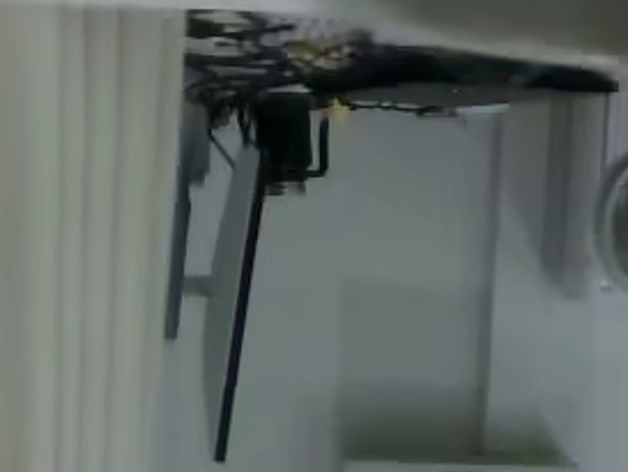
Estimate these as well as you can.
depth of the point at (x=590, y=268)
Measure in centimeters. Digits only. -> 283.9
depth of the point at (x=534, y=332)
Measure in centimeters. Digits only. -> 286.6
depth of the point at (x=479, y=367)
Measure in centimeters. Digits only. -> 288.8
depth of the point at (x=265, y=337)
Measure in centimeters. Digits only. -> 291.4
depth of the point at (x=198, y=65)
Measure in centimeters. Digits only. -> 167.0
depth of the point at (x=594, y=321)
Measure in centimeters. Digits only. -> 285.3
